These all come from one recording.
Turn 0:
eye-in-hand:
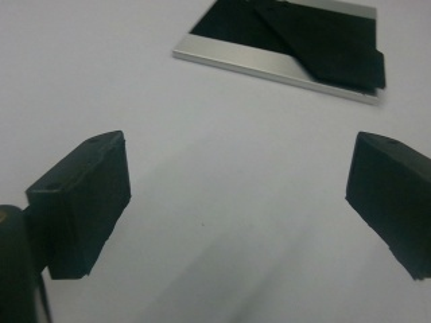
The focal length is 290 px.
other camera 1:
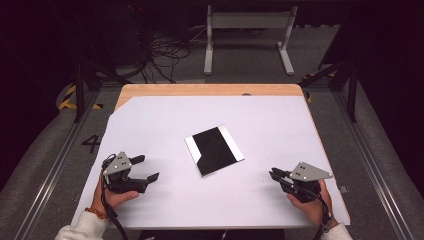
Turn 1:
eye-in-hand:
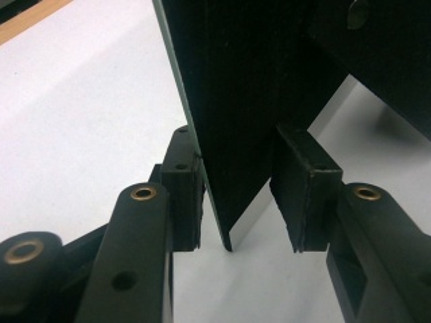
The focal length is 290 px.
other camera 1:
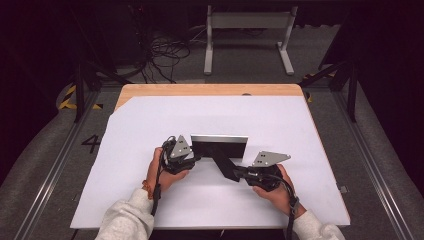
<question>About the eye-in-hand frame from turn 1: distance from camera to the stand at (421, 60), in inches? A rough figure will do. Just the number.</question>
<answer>5</answer>
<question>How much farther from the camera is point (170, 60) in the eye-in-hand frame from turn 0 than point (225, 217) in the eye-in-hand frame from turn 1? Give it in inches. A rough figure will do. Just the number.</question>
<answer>6</answer>
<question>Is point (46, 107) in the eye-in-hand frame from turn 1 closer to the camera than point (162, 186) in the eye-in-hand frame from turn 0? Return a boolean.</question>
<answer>false</answer>
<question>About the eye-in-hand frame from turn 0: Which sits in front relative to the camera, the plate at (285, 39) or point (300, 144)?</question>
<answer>point (300, 144)</answer>
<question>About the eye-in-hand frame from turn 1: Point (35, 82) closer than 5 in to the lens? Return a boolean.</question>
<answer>false</answer>
